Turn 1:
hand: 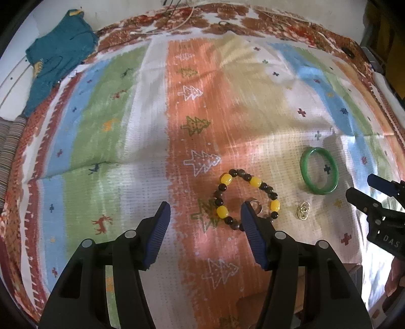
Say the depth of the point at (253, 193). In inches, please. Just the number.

7.1

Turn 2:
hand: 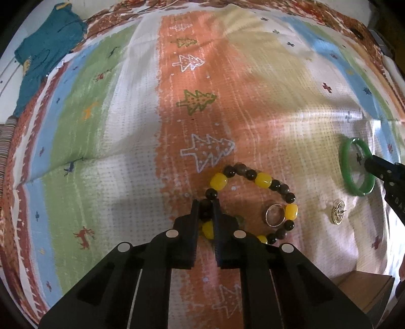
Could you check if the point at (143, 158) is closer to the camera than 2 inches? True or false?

false

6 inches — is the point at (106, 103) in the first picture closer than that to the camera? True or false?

false

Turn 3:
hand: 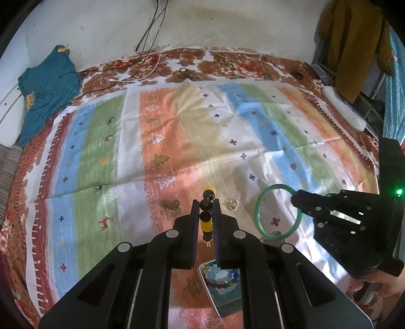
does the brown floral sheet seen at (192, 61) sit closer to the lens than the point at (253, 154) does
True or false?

false

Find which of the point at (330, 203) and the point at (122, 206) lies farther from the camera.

point at (122, 206)

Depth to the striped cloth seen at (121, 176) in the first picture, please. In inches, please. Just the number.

6.8

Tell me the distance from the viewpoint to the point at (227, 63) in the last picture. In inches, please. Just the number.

27.7

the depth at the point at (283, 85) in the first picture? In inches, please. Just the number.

9.9

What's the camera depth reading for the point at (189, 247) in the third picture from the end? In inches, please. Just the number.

5.9

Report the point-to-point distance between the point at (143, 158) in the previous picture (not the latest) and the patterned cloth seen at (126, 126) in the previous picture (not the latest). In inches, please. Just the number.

2.1

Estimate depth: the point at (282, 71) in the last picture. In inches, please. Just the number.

30.1

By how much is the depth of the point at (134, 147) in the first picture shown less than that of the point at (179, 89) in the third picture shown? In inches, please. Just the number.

13.1

